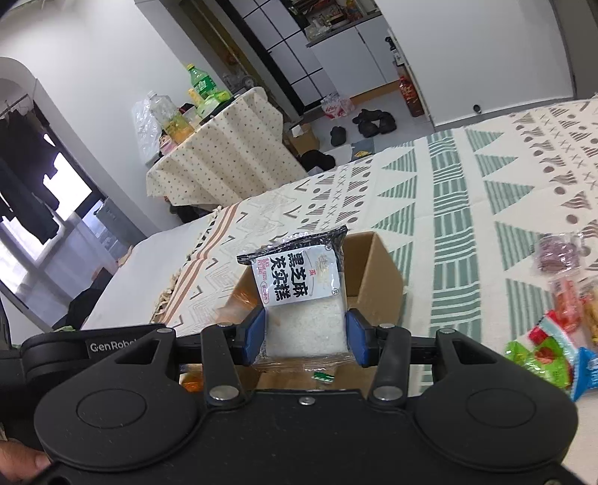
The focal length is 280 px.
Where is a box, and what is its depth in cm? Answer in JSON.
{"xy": [306, 142], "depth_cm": 199.0}
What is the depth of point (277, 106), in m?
3.015
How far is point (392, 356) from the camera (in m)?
0.073
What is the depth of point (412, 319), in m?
0.265
